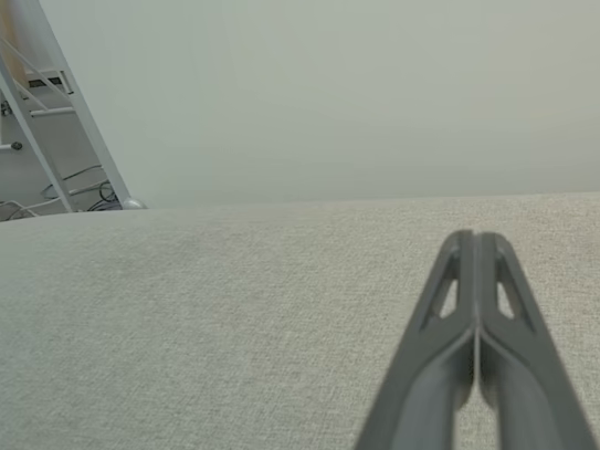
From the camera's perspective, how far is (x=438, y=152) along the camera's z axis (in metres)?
0.68

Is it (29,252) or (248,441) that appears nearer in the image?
(248,441)

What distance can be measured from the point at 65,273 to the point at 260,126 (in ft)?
1.16

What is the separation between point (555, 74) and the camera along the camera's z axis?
22.15 inches

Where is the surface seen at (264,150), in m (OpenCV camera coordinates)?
(-0.046, -0.106, 0.811)

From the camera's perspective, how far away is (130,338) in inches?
15.63

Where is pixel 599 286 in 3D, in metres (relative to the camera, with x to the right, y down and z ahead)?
(0.179, 0.040, 0.300)

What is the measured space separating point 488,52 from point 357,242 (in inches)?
12.29

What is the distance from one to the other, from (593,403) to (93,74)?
82.5 centimetres

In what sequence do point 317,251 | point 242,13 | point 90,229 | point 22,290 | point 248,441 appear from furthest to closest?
point 242,13 → point 90,229 → point 22,290 → point 317,251 → point 248,441

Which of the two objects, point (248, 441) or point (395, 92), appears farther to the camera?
point (395, 92)

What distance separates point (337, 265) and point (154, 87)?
0.54 metres

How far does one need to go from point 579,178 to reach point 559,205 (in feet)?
0.80

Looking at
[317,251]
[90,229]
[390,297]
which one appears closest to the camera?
[390,297]

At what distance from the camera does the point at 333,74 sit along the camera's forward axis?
0.69 metres

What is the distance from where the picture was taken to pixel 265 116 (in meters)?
0.78

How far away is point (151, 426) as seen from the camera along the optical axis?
1.054 ft

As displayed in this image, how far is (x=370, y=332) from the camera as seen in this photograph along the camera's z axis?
329 millimetres

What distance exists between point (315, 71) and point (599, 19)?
0.35 meters

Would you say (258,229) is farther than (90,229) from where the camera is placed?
No

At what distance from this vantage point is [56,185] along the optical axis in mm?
1688

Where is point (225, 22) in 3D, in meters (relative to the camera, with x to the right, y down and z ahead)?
(-0.090, -0.256, 0.724)

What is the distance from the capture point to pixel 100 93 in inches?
35.00
